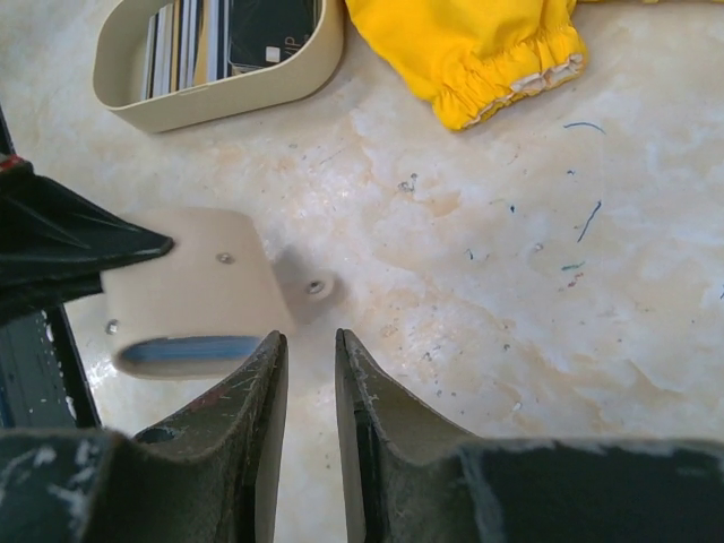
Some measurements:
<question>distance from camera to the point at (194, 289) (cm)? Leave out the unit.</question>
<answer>22.6</answer>
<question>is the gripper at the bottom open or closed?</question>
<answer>slightly open</answer>
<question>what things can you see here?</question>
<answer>beige container with cards, yellow cloth, beige object, gripper jaws</answer>
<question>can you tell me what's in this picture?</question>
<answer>dark gripper jaws point at a marked, pale surface with a beige container of card-like items, a yellow gathered cloth and a beige piece held by another dark pointed tool.</answer>
